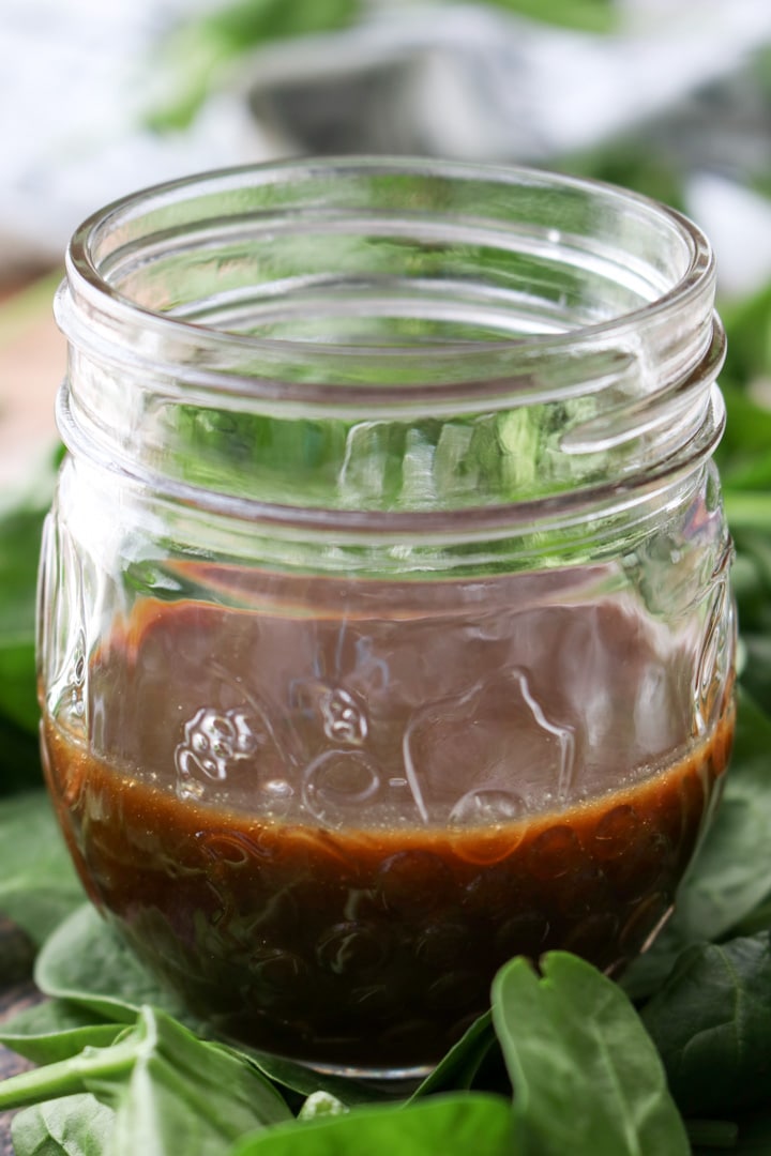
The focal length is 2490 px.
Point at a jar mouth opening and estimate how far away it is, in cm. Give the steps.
Position in the image: (381, 269)
Endpoints: (72, 273), (710, 263)
Apparent size = sqrt((710 - 72)**2 + (273 - 263)**2) = 638 px
True size ~ 7.1 cm
Distance from the camera = focal length * true size / apparent size = 2490 * 7.1 / 638 = 27.7 cm
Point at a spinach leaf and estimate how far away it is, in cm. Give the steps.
Position in the image: (132, 986)
Endpoints: (45, 944), (367, 1100)
Apparent size = sqrt((367 - 45)**2 + (1100 - 944)**2) = 358 px
True size ~ 3.8 cm
Distance from the camera = focal length * true size / apparent size = 2490 * 3.8 / 358 = 26.4 cm
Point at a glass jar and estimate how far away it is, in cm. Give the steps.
Position in the image: (387, 589)
Endpoints: (351, 1067), (413, 165)
Apparent size = sqrt((413 - 351)**2 + (1067 - 165)**2) = 904 px
True size ~ 8.6 cm
Distance from the camera = focal length * true size / apparent size = 2490 * 8.6 / 904 = 23.7 cm
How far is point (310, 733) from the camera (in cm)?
23.2
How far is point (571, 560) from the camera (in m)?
0.235
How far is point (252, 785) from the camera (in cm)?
23.4
